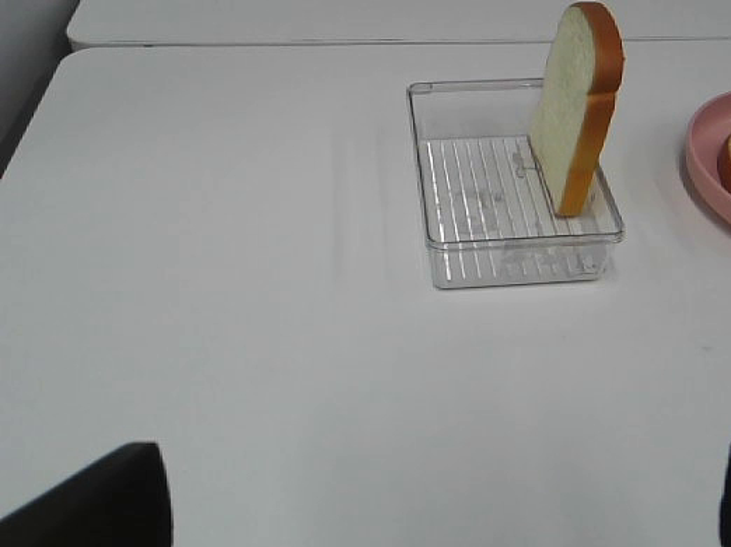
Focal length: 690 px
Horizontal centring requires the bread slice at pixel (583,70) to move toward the left.
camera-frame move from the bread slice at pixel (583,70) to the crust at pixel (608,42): 0.5 in to the right, 0.4 in up and 0.8 in back
